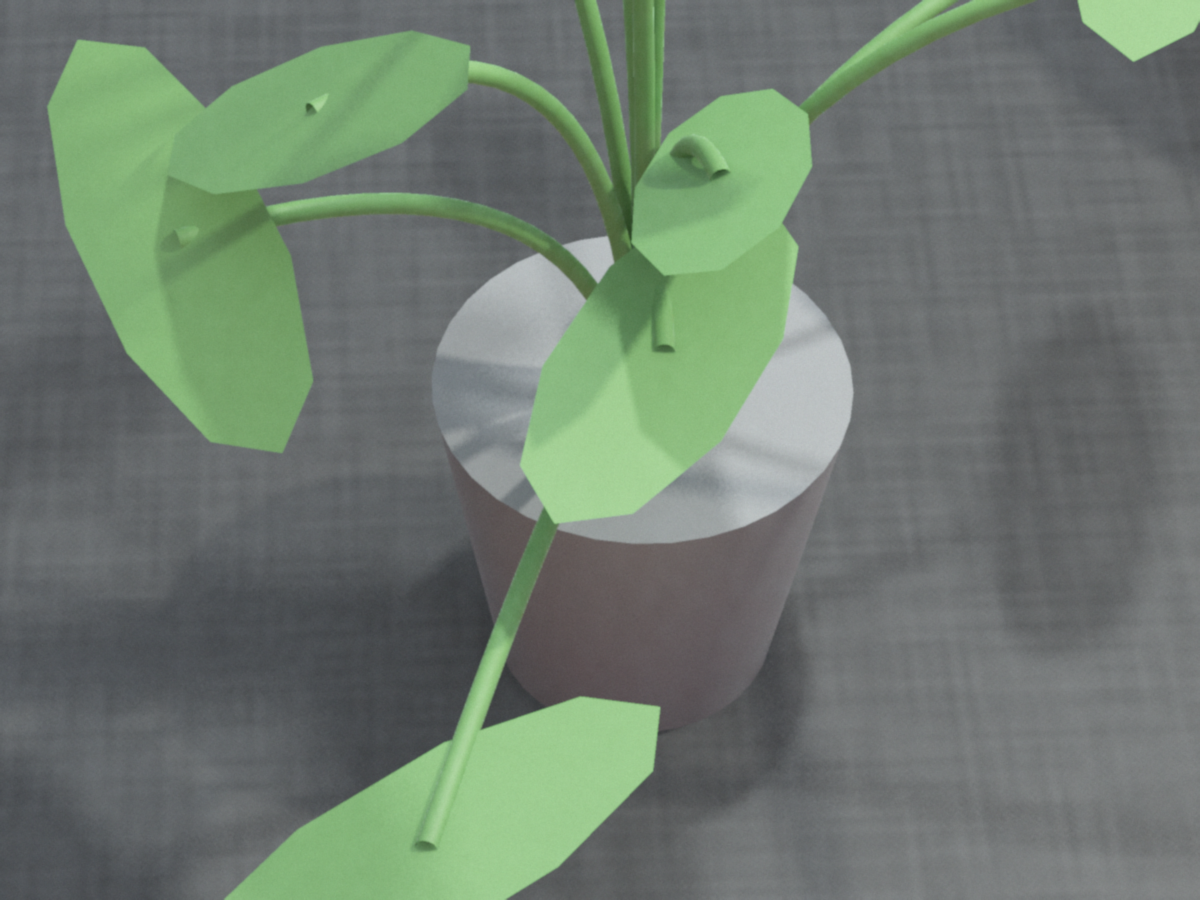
the spot at <183, 199> camera range (centimeters): 69.3
distance the spot at <951, 770> to the spot at <510, 745> (centimeters): 18.6
range the spot at <276, 445> to the spot at <1082, 53> (centimeters): 35.9
